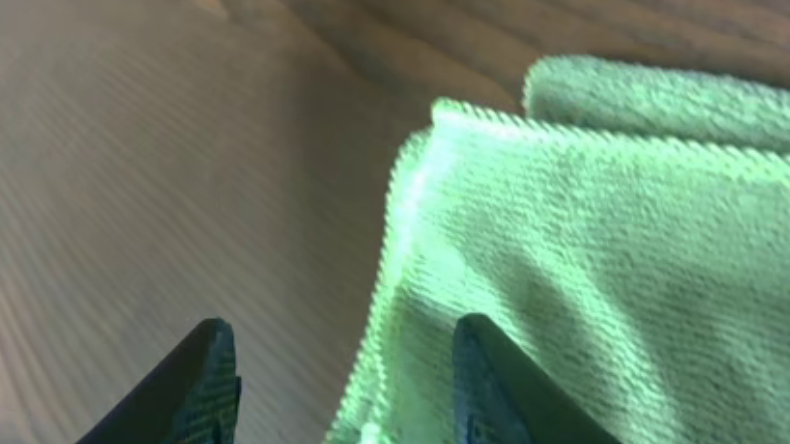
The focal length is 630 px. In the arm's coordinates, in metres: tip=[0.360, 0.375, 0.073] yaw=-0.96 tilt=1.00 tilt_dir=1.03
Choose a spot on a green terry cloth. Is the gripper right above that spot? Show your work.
Green terry cloth: at (694, 228)
Spot straight below the gripper: (507, 392)
Offset right in the picture ≈ 0.050 m
Offset up in the picture ≈ 0.032 m
Picture right, in the arm's axes = (cos(yaw), sin(yaw)) = (cos(-0.96), sin(-0.96)) = (0.574, -0.819)
Picture up, in the arm's axes = (-sin(yaw), cos(yaw)) = (0.819, 0.574)
Move = offset right * picture right + offset up * picture up = 0.050 * (0.574, -0.819) + 0.032 * (0.819, 0.574) = (0.055, -0.023) m
Goal = tip + move = (0.360, 0.375) + (0.055, -0.023) = (0.415, 0.352) m
Length of the move = sqrt(0.055^2 + (-0.023)^2) = 0.060 m
Lined up (within 0.02 m)? 0.060 >= 0.02, so no
